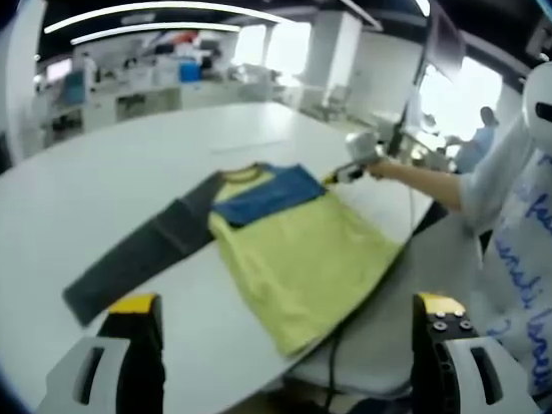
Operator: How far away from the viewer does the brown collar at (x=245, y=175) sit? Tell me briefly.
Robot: The range from the camera to the brown collar at (x=245, y=175) is 0.555 m.
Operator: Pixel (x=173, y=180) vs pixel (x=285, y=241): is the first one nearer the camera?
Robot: No
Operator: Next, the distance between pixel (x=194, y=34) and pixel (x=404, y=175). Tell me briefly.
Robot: The actual distance between pixel (x=194, y=34) and pixel (x=404, y=175) is close to 6.325 m.
